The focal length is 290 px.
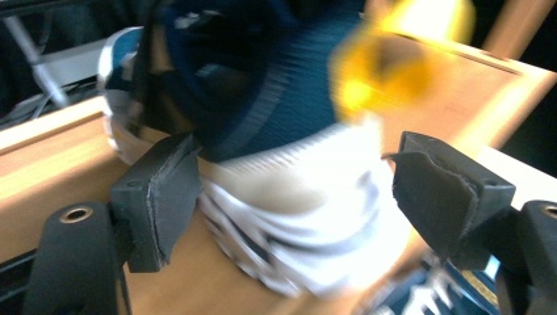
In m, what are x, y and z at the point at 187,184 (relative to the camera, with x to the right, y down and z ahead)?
(-0.030, 0.009, 0.093)

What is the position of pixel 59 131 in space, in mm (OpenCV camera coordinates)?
(-179, -21, 231)

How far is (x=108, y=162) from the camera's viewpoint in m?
0.21

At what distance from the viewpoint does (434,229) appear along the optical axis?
0.08 meters

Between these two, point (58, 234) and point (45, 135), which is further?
point (45, 135)

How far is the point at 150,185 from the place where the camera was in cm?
7.0

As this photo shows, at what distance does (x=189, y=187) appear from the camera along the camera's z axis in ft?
0.31

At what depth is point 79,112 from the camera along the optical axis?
0.798ft

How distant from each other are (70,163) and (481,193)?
24.6cm

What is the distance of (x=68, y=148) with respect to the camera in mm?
218

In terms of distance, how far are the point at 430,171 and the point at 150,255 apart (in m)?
0.08

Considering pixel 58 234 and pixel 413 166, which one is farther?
pixel 413 166

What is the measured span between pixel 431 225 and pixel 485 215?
0.056 ft

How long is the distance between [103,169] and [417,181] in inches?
8.05

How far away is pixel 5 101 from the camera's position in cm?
91.8

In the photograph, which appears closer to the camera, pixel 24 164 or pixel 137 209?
pixel 137 209

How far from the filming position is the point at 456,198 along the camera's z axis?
72 millimetres
